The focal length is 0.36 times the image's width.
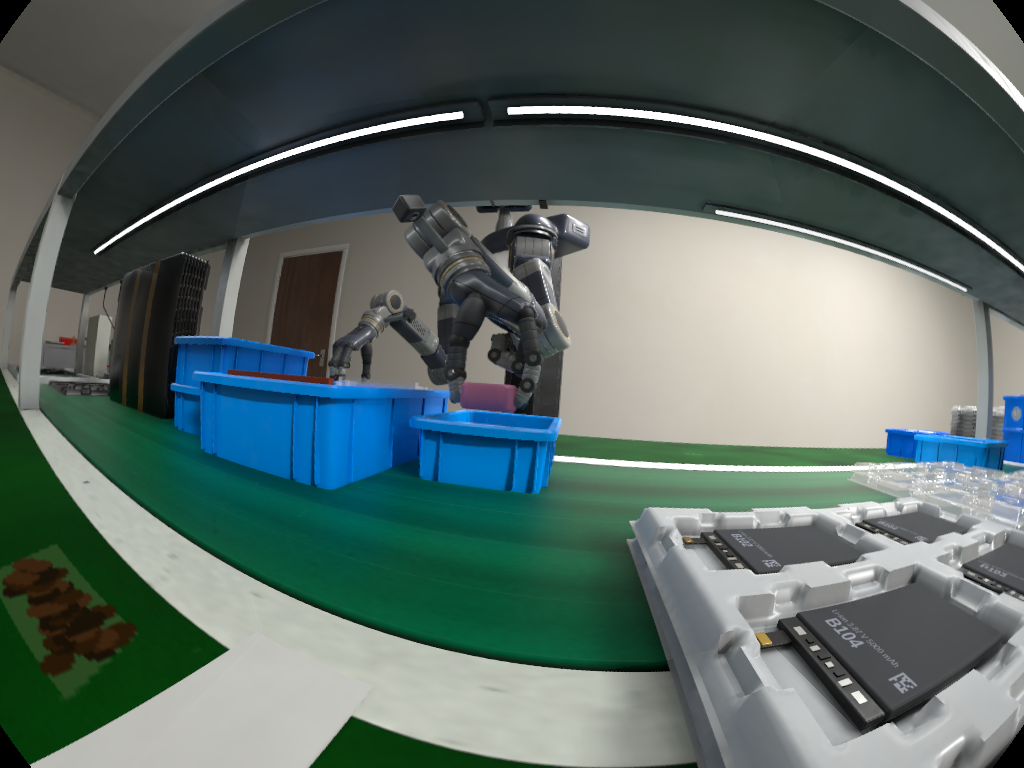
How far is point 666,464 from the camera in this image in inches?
20.04

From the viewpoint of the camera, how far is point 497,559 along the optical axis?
18.4 cm

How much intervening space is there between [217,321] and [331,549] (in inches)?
29.88

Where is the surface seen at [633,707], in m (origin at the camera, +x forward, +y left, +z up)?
(0.075, -0.036, -0.095)

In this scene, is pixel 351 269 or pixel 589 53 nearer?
pixel 589 53

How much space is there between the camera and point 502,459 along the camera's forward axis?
32.8cm

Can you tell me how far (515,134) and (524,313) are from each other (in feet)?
0.73

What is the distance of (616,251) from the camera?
2.58m

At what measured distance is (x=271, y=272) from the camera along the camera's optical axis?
10.216 ft

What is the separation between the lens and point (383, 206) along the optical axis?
0.55m

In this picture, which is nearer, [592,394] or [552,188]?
[552,188]

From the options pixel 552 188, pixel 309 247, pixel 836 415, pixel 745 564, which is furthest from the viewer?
pixel 309 247

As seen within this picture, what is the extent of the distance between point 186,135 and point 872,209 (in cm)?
94.3

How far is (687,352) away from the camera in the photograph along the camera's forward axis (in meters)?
2.47

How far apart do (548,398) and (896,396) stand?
3.56 meters

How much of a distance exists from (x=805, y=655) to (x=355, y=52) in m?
0.47

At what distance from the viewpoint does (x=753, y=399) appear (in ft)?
7.78

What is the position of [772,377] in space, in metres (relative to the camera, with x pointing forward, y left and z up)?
(2.348, -1.988, 0.050)

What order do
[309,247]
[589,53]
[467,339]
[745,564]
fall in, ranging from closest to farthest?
[745,564]
[589,53]
[467,339]
[309,247]

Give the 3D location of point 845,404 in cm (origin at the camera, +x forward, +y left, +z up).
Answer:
(220.9, -278.5, -17.1)

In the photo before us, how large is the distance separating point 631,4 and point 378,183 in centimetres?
42.8

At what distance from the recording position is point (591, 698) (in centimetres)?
8.1

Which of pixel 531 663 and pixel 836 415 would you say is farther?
pixel 836 415
